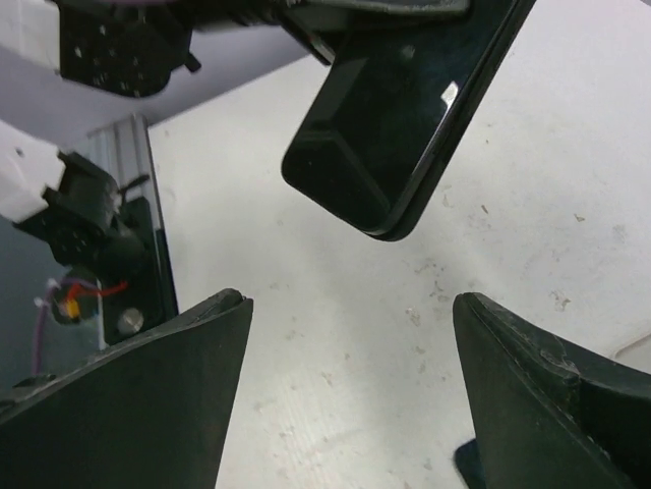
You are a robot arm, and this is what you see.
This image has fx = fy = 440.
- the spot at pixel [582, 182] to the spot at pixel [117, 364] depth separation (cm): 35.6
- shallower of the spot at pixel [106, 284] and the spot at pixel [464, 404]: spot at pixel [464, 404]
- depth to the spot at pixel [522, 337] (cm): 9.5
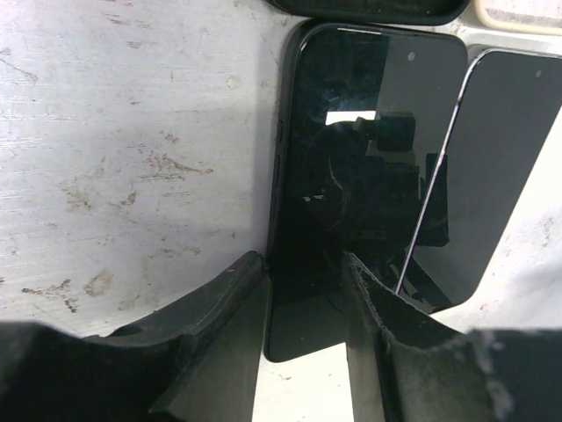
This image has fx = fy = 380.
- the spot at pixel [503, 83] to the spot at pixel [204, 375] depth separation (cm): 7.5
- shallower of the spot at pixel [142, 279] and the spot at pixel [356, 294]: spot at pixel [356, 294]
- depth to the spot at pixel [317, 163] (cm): 13.1
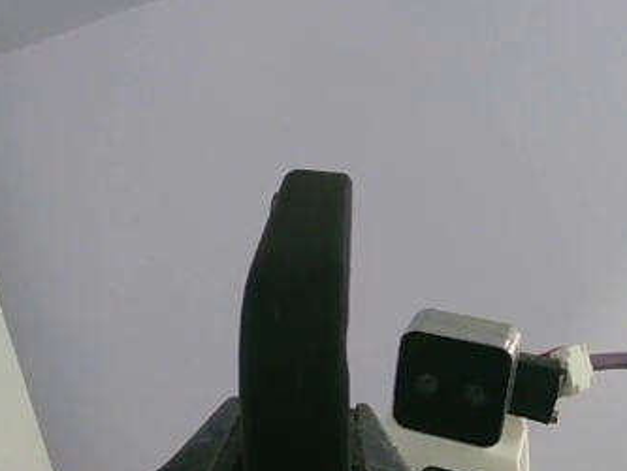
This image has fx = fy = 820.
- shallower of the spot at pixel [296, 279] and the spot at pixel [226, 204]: spot at pixel [296, 279]
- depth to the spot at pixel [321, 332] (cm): 8.3
